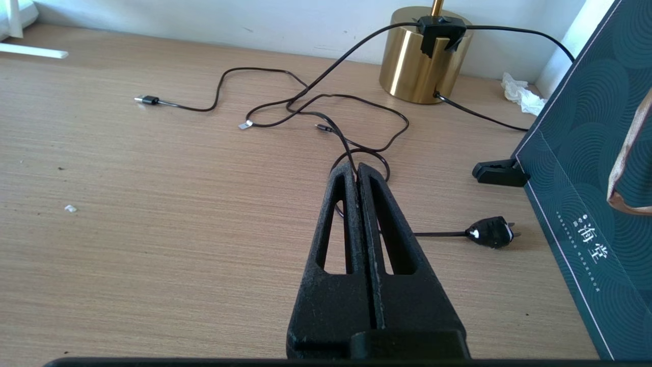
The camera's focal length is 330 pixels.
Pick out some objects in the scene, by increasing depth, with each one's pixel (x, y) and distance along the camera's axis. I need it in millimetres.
- dark teal box: [603, 254]; 276 mm
- black power plug: [494, 232]; 324 mm
- black clip: [509, 172]; 384 mm
- black clip: [431, 27]; 408 mm
- white plastic strip: [4, 47]; 454 mm
- gold lamp base: [407, 73]; 467 mm
- crumpled white tissue: [516, 91]; 507 mm

